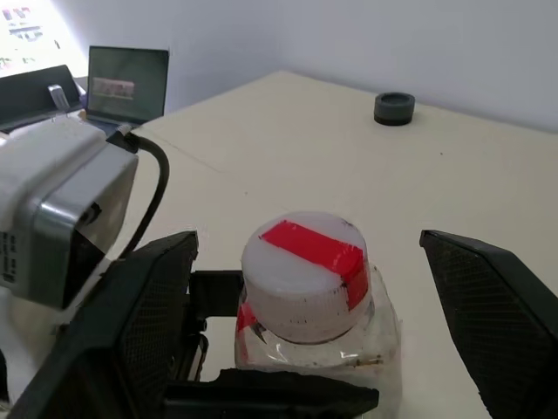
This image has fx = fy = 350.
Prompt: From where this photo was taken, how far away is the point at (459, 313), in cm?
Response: 8.4 cm from the camera.

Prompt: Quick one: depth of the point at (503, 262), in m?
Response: 0.073 m from the camera.

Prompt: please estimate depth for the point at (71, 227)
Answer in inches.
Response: Close to 3.5 in.

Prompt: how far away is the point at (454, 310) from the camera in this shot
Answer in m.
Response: The point at (454, 310) sits about 0.086 m away.

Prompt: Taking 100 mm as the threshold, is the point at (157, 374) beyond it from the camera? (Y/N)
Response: N

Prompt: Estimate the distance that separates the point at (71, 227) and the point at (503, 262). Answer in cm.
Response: It's about 10.4 cm.

